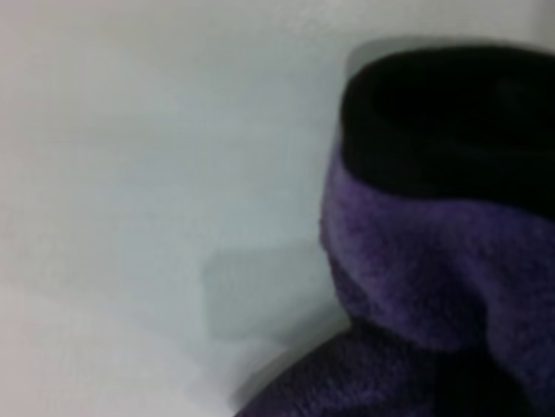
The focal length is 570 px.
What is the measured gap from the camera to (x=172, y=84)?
10.6 cm

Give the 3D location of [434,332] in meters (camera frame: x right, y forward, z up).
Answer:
(0.030, 0.110, -0.024)

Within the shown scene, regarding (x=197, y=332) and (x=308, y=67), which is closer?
(x=308, y=67)

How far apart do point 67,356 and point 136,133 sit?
0.062m

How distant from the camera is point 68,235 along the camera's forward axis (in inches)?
4.92

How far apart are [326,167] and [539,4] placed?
0.045 metres

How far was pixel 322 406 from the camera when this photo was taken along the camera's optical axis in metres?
0.120

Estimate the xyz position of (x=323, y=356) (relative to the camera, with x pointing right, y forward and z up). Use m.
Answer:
(0.010, 0.123, -0.032)

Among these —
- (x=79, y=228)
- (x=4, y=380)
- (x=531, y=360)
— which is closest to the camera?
(x=531, y=360)

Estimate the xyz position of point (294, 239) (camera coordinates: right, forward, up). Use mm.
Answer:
(4, 119, -6)

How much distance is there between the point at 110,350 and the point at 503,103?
0.335 feet

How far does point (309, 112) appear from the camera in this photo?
107 mm

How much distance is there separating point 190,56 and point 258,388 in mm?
79

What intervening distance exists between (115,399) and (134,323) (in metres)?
0.025

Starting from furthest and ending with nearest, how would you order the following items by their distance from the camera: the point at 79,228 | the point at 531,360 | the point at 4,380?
the point at 4,380 > the point at 79,228 > the point at 531,360

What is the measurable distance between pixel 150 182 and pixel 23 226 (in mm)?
33

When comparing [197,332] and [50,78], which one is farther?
[197,332]

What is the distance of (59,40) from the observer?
10.6 centimetres

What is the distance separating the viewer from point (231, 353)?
134 mm

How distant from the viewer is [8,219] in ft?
0.409

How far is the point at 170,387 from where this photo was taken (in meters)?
0.139

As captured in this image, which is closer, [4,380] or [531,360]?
[531,360]

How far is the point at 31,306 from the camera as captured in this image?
13.4 cm
